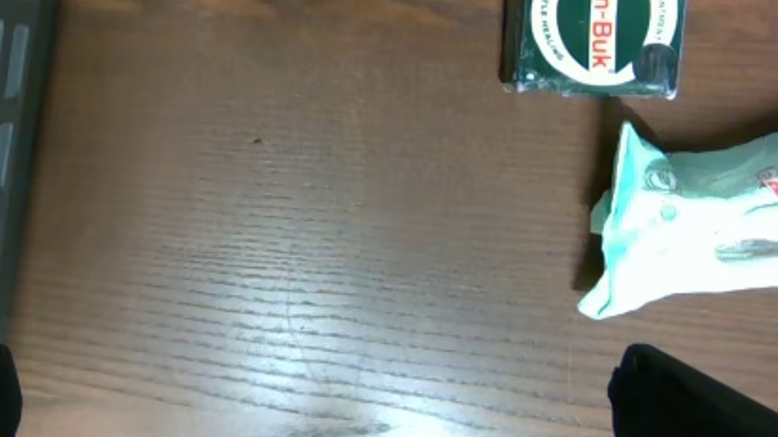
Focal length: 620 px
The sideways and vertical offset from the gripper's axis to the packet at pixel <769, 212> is 17.1cm right and 4.3cm down.
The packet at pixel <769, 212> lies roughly 21.5cm from the fingertips.
